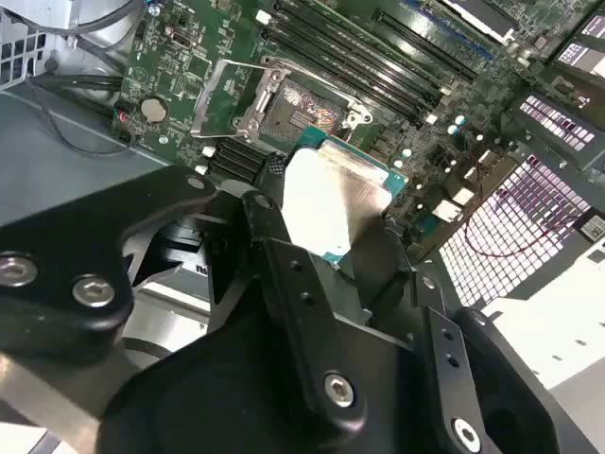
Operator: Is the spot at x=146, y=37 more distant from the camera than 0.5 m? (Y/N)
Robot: N
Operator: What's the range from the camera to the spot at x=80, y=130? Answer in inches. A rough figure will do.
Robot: 12
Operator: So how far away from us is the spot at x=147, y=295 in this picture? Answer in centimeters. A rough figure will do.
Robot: 23
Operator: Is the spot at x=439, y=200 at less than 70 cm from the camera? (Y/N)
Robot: Y
